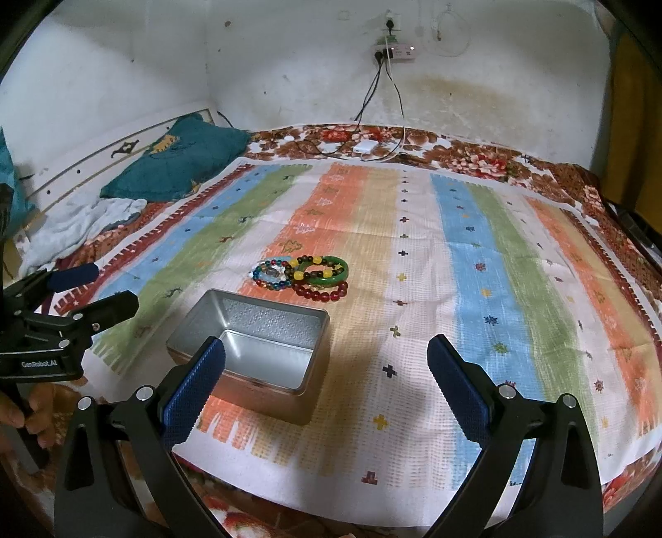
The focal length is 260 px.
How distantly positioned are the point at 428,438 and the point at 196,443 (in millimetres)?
224

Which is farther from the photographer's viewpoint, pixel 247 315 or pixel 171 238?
pixel 171 238

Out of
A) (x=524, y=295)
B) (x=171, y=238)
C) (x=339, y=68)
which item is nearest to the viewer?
(x=524, y=295)

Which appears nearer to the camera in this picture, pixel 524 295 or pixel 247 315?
pixel 247 315

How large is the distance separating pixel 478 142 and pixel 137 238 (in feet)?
4.227

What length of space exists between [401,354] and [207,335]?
0.723ft

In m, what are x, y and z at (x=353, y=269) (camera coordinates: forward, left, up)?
(0.395, -0.036, 0.003)

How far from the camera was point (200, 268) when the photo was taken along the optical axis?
402 millimetres

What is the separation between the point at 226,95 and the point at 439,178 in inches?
46.48

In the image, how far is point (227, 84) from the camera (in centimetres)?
101.2

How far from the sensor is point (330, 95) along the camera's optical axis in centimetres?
96.9

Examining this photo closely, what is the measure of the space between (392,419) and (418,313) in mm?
150

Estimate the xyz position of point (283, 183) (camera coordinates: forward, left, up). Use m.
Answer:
(0.688, 0.133, 0.248)

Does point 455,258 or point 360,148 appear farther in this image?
point 360,148

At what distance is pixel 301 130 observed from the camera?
106.9 cm

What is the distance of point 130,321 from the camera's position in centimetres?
29.9

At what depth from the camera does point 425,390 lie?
23.0 centimetres

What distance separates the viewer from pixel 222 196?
654 millimetres

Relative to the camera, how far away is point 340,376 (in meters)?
0.253

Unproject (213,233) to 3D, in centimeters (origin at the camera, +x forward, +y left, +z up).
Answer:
(49.8, 24.8, 8.1)

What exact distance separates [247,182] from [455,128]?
2.961 feet

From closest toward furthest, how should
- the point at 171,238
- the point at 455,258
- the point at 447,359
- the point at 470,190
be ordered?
the point at 447,359
the point at 455,258
the point at 171,238
the point at 470,190

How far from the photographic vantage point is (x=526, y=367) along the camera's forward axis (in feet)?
0.747
